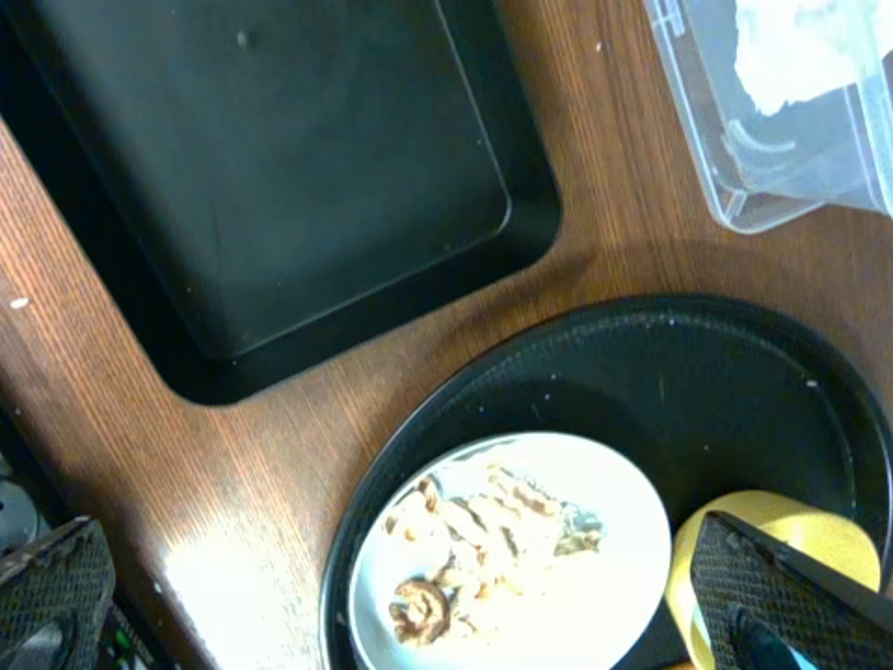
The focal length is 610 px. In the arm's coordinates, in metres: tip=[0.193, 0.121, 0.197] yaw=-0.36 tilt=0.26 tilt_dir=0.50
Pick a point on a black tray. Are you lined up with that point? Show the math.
Black tray: pixel (283, 147)
Spot straight below the gripper: (331, 296)
Gap right in the picture ~ -0.021 m
Gap up in the picture ~ 0.069 m
Picture right, in the arm's axes = (cos(yaw), sin(yaw)) = (cos(-0.36), sin(-0.36)) = (0.936, -0.352)
Picture up, in the arm's axes = (-sin(yaw), cos(yaw)) = (0.352, 0.936)
Move = gap right * picture right + gap up * picture up = -0.021 * (0.936, -0.352) + 0.069 * (0.352, 0.936) = (0.005, 0.072) m
New position = tip + move = (0.193, 0.121) + (0.005, 0.072) = (0.198, 0.193) m
Length of the move = sqrt(0.005**2 + 0.072**2) = 0.072 m
Lined up (within 0.02 m)? 0.072 >= 0.02, so no
